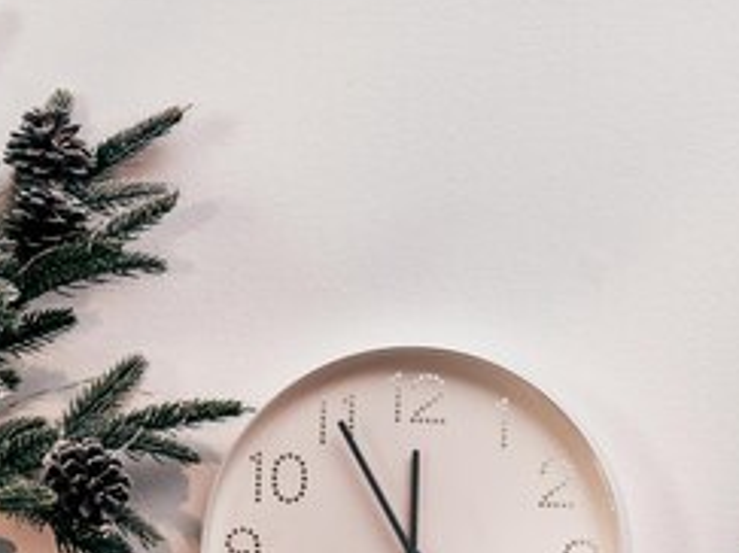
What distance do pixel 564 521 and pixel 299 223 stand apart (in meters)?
0.30

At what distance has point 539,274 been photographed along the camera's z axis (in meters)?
1.98

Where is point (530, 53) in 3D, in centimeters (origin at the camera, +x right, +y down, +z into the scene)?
(12, -17, 200)

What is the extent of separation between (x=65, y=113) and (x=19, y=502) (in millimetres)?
300

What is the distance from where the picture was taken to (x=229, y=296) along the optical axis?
6.48 feet

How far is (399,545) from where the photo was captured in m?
1.90

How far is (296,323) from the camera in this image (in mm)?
1973

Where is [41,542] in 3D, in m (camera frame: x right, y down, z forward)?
(-0.24, 0.19, 1.94)

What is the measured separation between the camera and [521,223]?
78.2 inches

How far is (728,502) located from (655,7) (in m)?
0.37

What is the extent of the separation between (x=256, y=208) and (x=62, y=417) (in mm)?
213

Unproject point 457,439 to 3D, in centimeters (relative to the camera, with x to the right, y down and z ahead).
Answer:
(6, 12, 192)

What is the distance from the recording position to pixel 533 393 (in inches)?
75.4

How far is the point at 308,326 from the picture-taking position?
1973mm

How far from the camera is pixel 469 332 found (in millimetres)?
1971

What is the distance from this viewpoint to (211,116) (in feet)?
6.54

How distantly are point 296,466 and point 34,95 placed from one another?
13.6 inches

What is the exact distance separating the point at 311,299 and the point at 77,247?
0.19m
